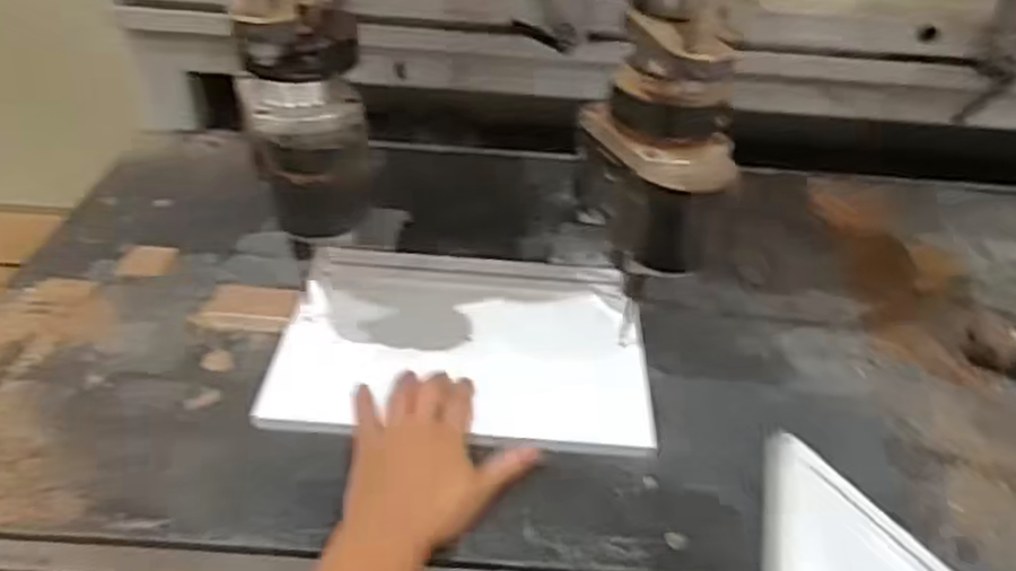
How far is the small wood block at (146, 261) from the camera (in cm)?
73.7
